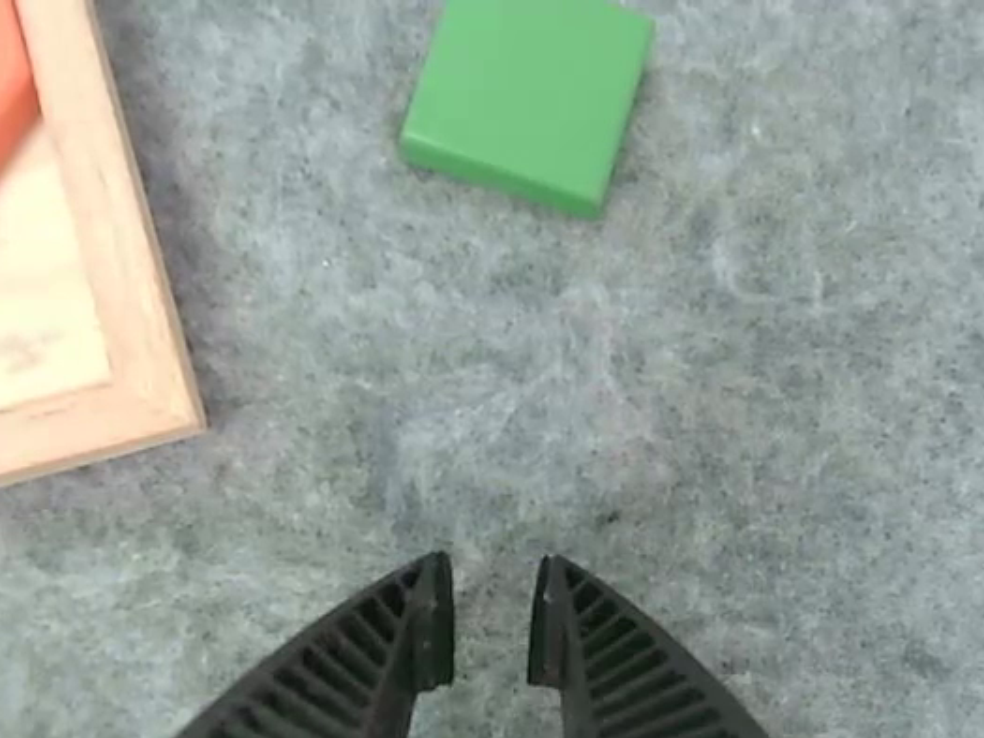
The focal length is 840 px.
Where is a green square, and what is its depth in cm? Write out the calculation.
Position in the image: (531, 96)
Edge pixels: (426, 57), (627, 119)
Apparent size = √((627 − 426)² + (119 − 57)²) = 210 px
True size ≈ 3.5 cm
Depth = focal length × true size / apparent size = 840 × 3.5 / 210 = 14.0 cm
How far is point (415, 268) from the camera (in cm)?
14.8
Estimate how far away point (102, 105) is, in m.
0.132
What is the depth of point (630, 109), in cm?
14.7
